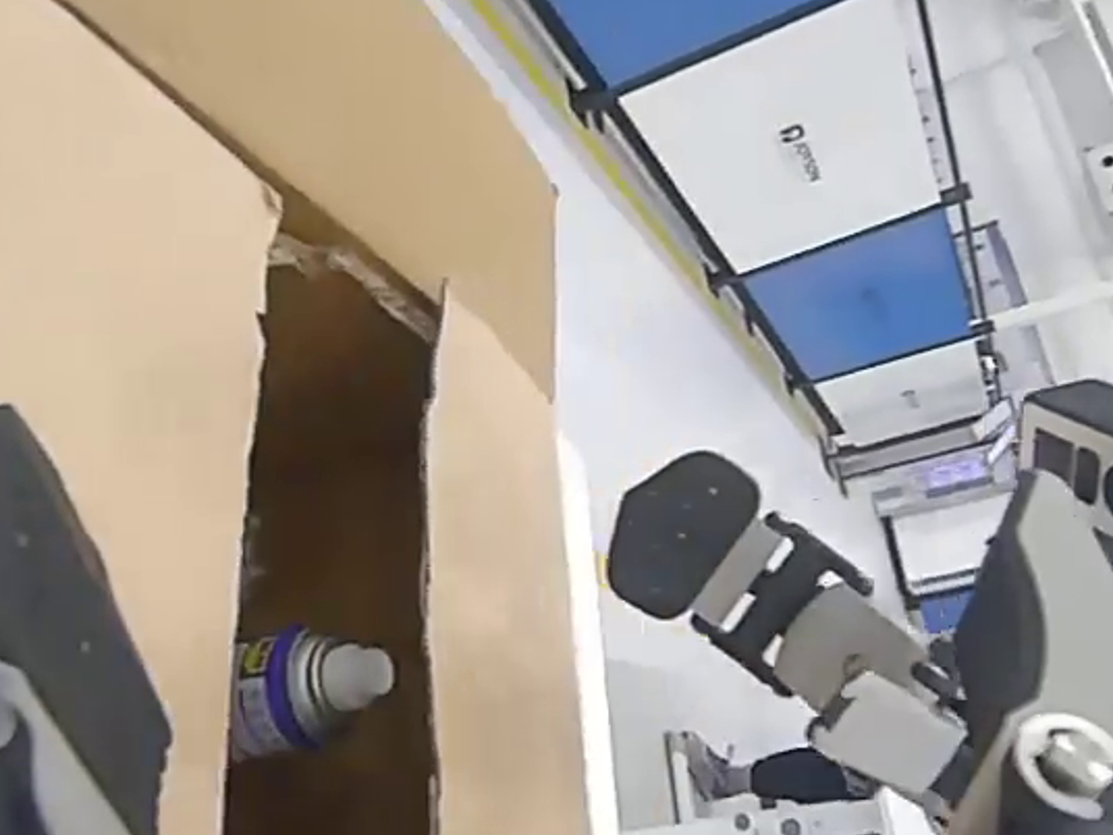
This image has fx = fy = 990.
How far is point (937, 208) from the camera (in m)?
3.958
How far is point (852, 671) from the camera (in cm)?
31.4
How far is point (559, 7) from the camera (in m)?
2.925
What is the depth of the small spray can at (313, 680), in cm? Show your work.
Physical size ≈ 3.7 cm
Edges: (313, 634), (313, 748)
Size in pixels = 748 - 634 = 114 px
Depth = focal length × physical size / size in pixels = 990 × 3.7 / 114 = 32.1 cm
